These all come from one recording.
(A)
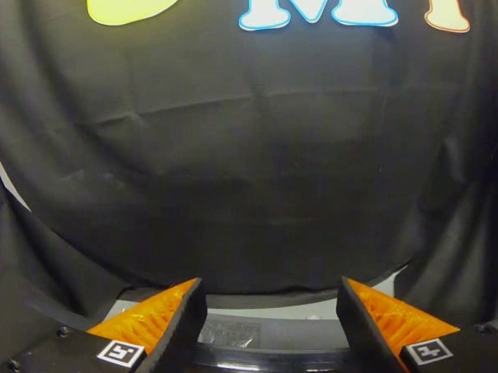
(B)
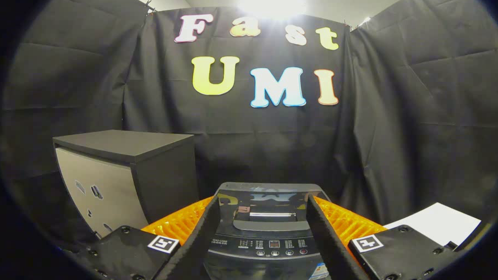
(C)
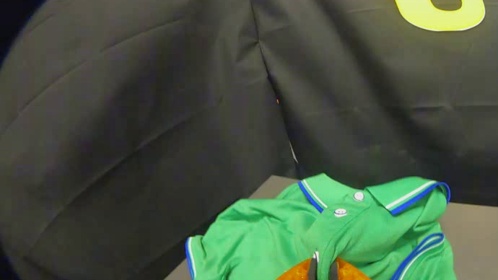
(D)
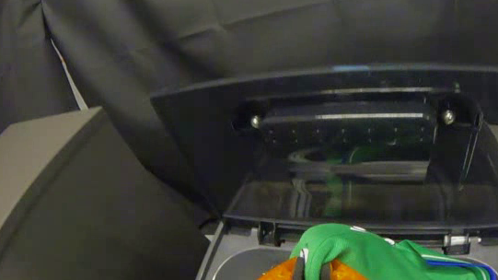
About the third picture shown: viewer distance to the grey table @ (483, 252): 0.11 m.
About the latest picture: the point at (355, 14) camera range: 0.61 m.
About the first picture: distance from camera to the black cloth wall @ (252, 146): 0.62 m.
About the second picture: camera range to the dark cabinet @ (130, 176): 0.28 m.
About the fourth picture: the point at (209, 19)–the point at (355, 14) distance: 0.38 m.
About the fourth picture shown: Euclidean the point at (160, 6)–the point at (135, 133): 0.49 m.
